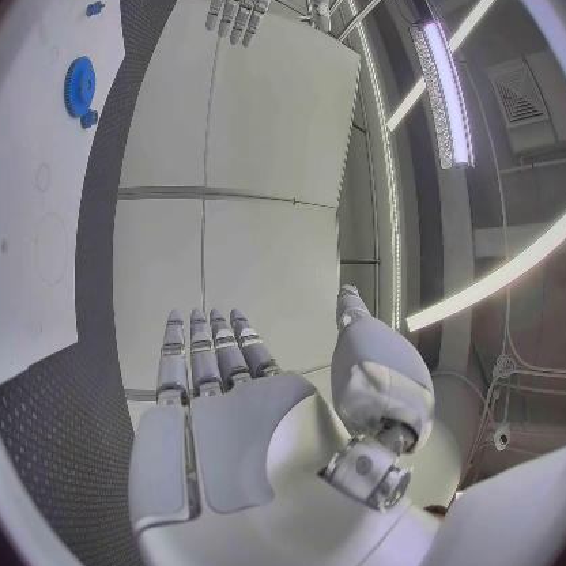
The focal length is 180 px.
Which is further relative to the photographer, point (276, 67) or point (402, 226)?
point (402, 226)

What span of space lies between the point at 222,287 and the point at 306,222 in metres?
0.592

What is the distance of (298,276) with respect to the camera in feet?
3.493

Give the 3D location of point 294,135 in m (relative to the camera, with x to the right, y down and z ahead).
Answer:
(0.066, -0.695, 0.939)

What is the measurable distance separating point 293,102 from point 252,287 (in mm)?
869

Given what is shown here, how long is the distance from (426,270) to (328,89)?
182.0 centimetres

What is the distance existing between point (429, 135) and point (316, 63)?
151.5 centimetres

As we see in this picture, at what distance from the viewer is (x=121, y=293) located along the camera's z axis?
0.601 metres

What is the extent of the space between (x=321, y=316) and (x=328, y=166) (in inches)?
31.87

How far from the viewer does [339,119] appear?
0.982 m

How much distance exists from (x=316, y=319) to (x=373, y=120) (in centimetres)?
205.1

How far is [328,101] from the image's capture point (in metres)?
0.894

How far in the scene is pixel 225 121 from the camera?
2.502 feet

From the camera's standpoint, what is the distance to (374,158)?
6.130 ft

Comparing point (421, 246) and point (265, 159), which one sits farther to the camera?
point (421, 246)

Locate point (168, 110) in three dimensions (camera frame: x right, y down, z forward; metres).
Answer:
(-0.563, -0.652, 0.621)

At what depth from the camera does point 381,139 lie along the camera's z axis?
1.699 metres

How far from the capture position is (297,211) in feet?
3.471

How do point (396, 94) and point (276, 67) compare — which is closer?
point (276, 67)

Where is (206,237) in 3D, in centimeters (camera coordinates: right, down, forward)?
(-35.8, -16.5, 79.7)

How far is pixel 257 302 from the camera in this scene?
95.0cm
